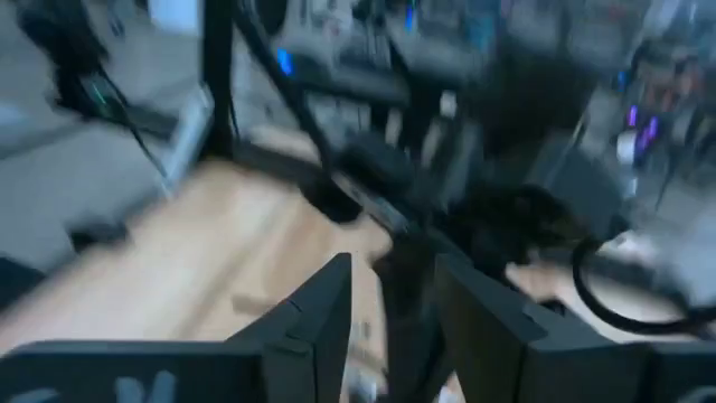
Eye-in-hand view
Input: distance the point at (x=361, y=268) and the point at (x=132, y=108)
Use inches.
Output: about 18.6 inches
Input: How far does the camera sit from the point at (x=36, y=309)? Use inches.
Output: about 12.1 inches
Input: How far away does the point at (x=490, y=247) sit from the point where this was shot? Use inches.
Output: about 6.7 inches
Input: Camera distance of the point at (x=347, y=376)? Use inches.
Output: about 12.7 inches
